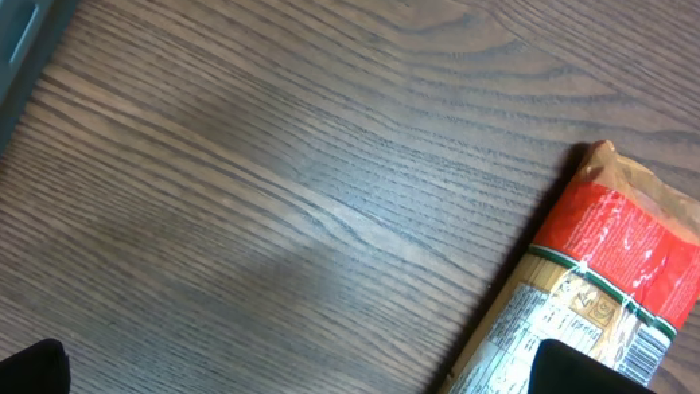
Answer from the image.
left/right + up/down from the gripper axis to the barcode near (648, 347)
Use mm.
Right 171 mm, down 79 mm.
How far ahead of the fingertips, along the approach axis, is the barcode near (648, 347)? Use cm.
8.7 cm.
